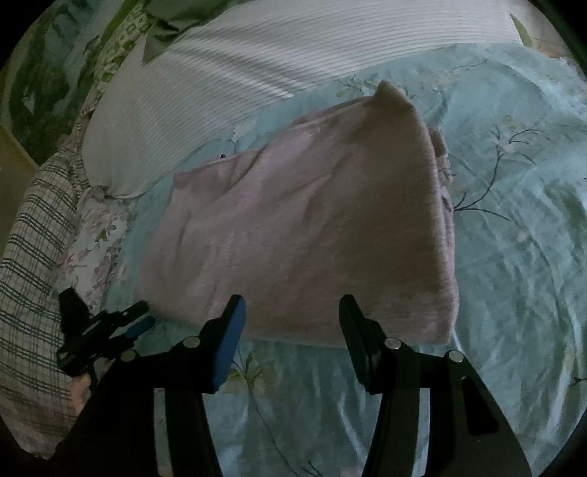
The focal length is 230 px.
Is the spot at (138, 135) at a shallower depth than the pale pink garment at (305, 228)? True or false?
False

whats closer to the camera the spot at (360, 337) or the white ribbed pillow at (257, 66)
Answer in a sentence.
Looking at the spot at (360, 337) and the white ribbed pillow at (257, 66), the camera sits closer to the spot at (360, 337).

